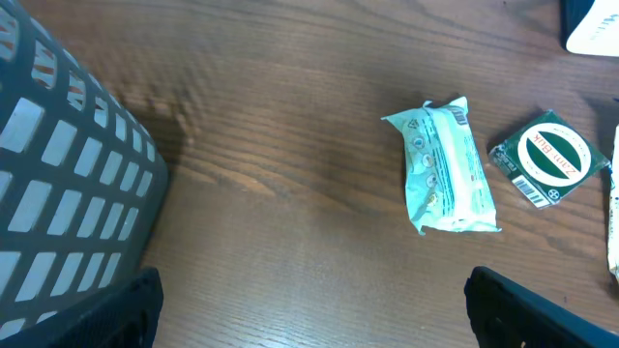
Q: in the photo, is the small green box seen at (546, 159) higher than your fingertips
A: yes
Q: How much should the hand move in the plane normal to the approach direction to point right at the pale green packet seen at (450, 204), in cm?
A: right: 10.9 cm and down: 5.8 cm
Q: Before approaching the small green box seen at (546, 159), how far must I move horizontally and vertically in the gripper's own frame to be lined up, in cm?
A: right: 19.6 cm and down: 3.0 cm
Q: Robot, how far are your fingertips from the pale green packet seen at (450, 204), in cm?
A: about 18.8 cm
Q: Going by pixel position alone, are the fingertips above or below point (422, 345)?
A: above
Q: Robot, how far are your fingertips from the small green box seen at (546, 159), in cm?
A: about 26.1 cm
